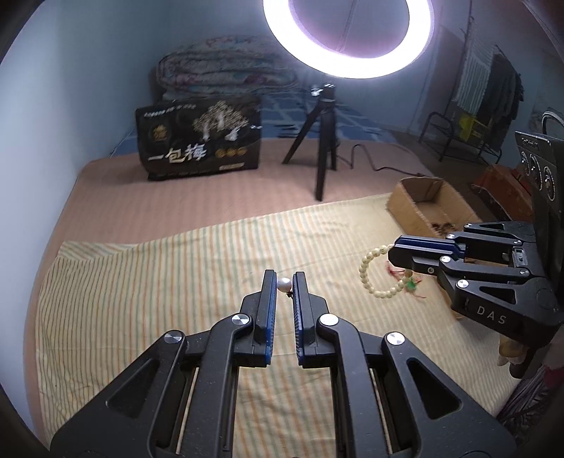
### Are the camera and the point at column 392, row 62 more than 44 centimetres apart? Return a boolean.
False

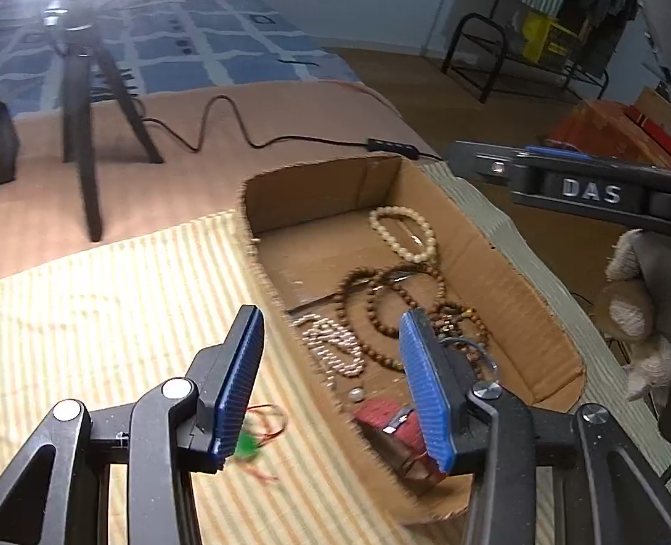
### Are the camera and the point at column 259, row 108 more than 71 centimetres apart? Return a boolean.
False

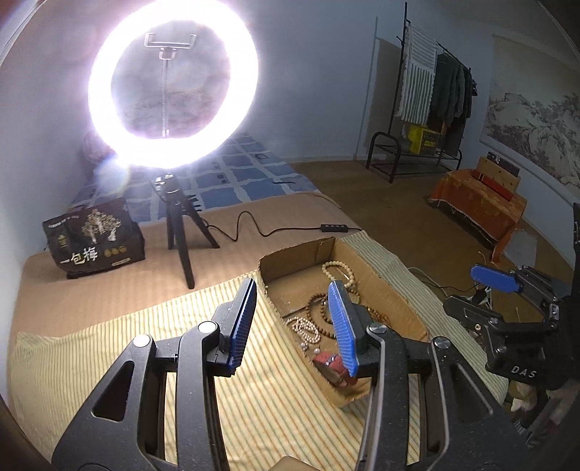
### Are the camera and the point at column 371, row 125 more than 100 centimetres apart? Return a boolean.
True

